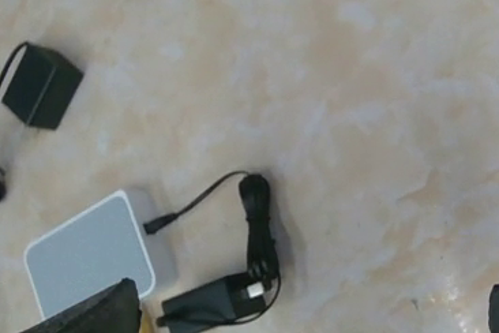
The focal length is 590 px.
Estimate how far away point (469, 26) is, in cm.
31.1
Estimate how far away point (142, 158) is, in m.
0.40
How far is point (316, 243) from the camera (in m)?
0.35
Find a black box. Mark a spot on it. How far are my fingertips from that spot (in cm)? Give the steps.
Where the fingertips would meet: pixel (311, 298), depth ~ 14.9 cm
Black box: pixel (48, 77), depth ~ 39.6 cm
Ahead = object depth - fingertip depth = 39.6 - 14.9 = 24.7 cm
Right of the fingertips ~ -18.5 cm
Down from the fingertips ~ -11.5 cm
Total distance = sqrt(ahead**2 + right**2 + down**2) = sqrt(24.7**2 + (-18.5)**2 + (-11.5)**2) = 32.9 cm
